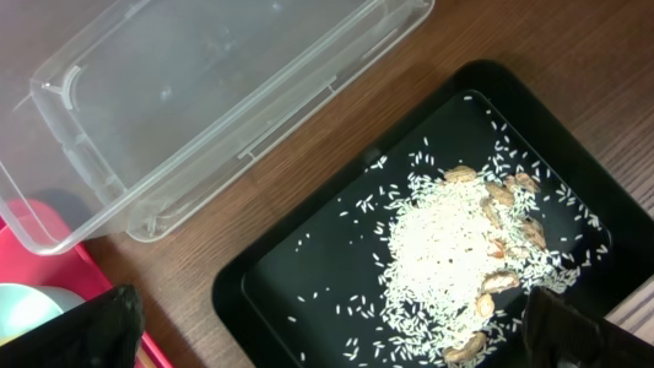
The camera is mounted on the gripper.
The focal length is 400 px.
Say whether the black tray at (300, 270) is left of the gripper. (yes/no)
yes
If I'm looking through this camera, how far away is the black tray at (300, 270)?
~31 centimetres
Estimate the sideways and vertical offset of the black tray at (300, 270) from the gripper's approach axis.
3 centimetres to the left and 14 centimetres down
